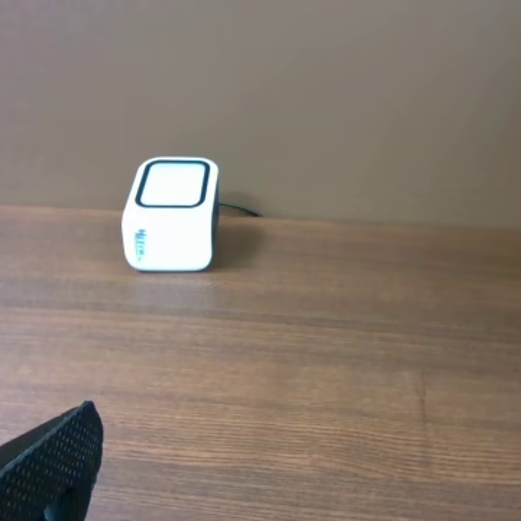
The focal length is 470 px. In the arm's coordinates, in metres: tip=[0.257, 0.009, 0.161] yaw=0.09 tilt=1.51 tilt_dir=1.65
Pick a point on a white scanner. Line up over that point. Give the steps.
White scanner: pixel (170, 210)
Where the gripper would land: below the image
Offset right in the image ~ -0.158 m
Offset up in the image ~ 0.378 m
Image right, in the arm's axes = (cos(yaw), sin(yaw)) = (cos(0.09), sin(0.09)) = (0.996, 0.090)
Image up, in the arm's axes = (-sin(yaw), cos(yaw)) = (-0.090, 0.996)
Move = offset right * image right + offset up * image up = -0.158 * (0.996, 0.090) + 0.378 * (-0.090, 0.996) = (-0.191, 0.362) m
Target = tip + move = (0.257, 0.009) + (-0.191, 0.362) = (0.066, 0.371) m
Length of the move = sqrt((-0.191)**2 + 0.362**2) = 0.409 m
Lined up to begin with (within 0.02 m)? 0.409 >= 0.02, so no
